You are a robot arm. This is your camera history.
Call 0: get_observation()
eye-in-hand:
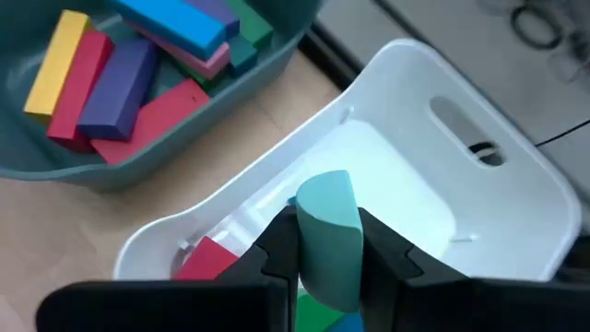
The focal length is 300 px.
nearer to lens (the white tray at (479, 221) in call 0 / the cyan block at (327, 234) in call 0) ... the cyan block
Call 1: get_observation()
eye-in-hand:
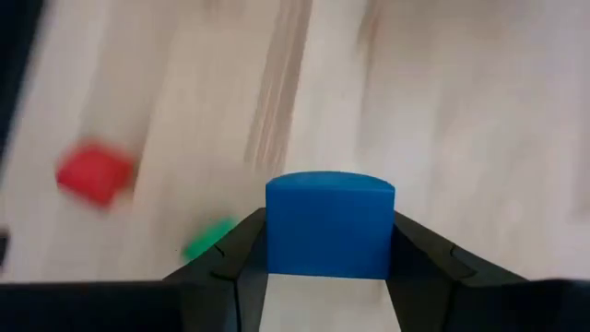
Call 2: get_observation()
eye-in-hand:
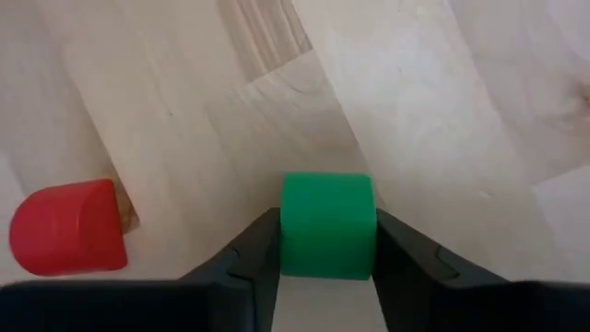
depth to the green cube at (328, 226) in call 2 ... 8.7 cm
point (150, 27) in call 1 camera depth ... 19.7 cm
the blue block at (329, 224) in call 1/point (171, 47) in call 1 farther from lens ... point (171, 47) in call 1
